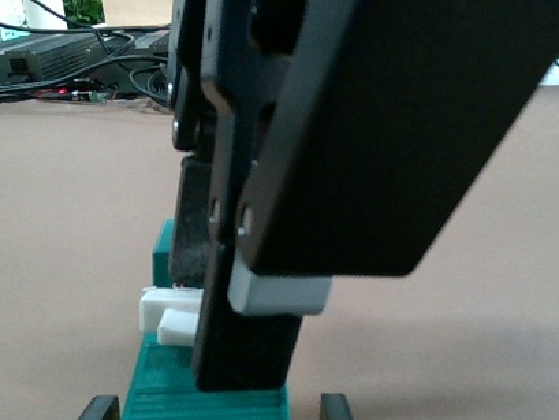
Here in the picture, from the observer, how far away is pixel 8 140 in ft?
1.589

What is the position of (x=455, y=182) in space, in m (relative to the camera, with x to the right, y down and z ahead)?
(0.028, -0.004, 0.086)

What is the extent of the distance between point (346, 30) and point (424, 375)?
14.5 centimetres

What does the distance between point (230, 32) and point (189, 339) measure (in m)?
0.076

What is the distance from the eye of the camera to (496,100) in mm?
78

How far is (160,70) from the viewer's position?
1.991 feet

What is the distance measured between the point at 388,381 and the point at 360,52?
139 mm

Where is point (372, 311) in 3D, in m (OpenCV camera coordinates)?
(0.039, 0.042, 0.220)

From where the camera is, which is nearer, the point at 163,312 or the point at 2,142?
the point at 163,312

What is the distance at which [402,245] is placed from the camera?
0.303 ft

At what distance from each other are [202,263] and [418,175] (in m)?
0.094

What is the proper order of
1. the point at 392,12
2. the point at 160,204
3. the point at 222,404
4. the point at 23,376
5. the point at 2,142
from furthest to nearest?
the point at 2,142 → the point at 160,204 → the point at 23,376 → the point at 222,404 → the point at 392,12

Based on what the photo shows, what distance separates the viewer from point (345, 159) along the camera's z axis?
0.264 feet

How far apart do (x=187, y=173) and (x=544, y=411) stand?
135 mm

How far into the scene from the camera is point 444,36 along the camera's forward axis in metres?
0.071

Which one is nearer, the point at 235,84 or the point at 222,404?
the point at 235,84

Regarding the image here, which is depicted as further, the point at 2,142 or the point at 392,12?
the point at 2,142

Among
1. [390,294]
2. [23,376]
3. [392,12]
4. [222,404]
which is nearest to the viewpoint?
[392,12]

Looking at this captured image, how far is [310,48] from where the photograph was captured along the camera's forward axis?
0.077m

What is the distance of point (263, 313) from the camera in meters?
0.108

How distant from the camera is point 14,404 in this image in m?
0.175

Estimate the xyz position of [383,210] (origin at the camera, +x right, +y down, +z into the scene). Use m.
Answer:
(0.017, 0.000, 0.087)
